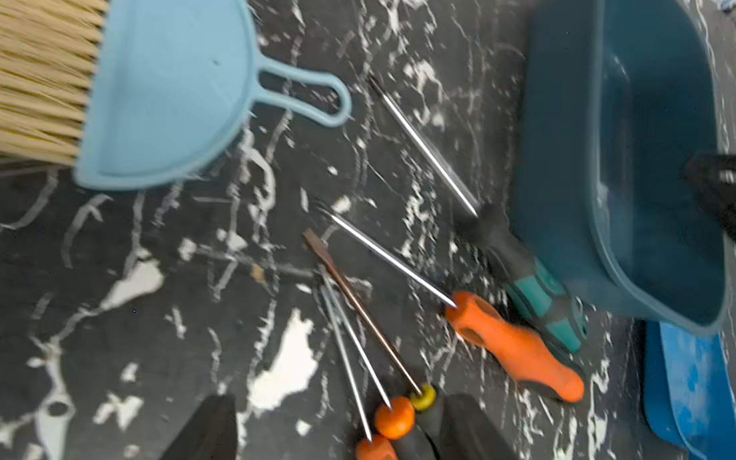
Operator: Does the point at (480, 132) or the point at (628, 185) sit farther from the camera?
A) the point at (480, 132) B) the point at (628, 185)
Robot: B
Operator: What's the z-distance of the point at (615, 184) from the camera?
A) 38.7 cm B) 54.9 cm
Robot: A
Operator: Nearer to camera: the point at (552, 328), or the point at (647, 247)?
A) the point at (552, 328) B) the point at (647, 247)
Robot: A
Operator: How far does the camera sit from the point at (369, 264)?
A) 24.0 cm B) 12.6 cm
Robot: A
Operator: i need the depth for the point at (324, 124)
A) 13.7 cm B) 22.9 cm
Robot: B
